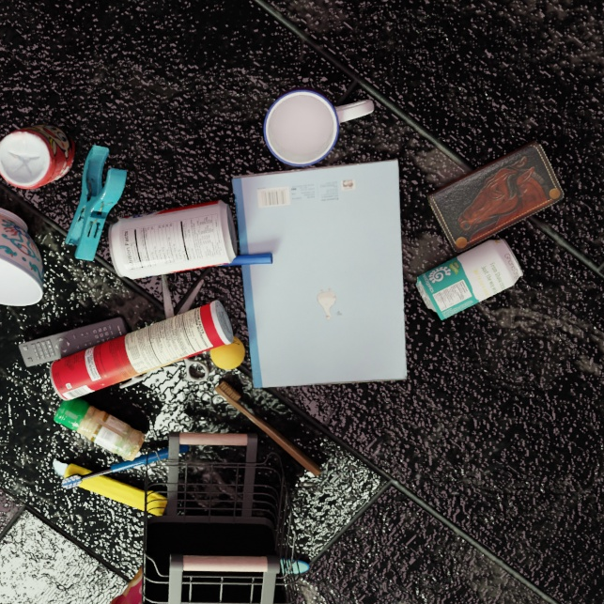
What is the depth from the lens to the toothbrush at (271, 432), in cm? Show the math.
Opposite edges: (218, 383), (319, 475)
Real size across the view ≈ 16.6 cm
Size in the image = sqrt((319 - 218)^2 + (475 - 383)^2) = 137 px
Focal length ≈ 860 px
Distance = focal length * real size / size in the image = 860 * 16.6 / 137 = 104.2 cm
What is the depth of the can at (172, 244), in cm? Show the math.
Opposite edges: (109, 251), (234, 230)
Real size across the view ≈ 14.1 cm
Size in the image = sqrt((234 - 109)^2 + (251 - 230)^2) = 127 px
Distance = focal length * real size / size in the image = 860 * 14.1 / 127 = 95.5 cm
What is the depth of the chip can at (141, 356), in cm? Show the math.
Opposite edges: (53, 383), (229, 319)
Real size across the view ≈ 21.7 cm
Size in the image = sqrt((229 - 53)^2 + (383 - 319)^2) = 187 px
Distance = focal length * real size / size in the image = 860 * 21.7 / 187 = 99.8 cm
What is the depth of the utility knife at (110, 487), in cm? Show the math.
Opposite edges: (53, 465), (165, 506)
Real size across the view ≈ 15.3 cm
Size in the image = sqrt((165 - 53)^2 + (506 - 465)^2) = 119 px
Distance = focal length * real size / size in the image = 860 * 15.3 / 119 = 110.6 cm
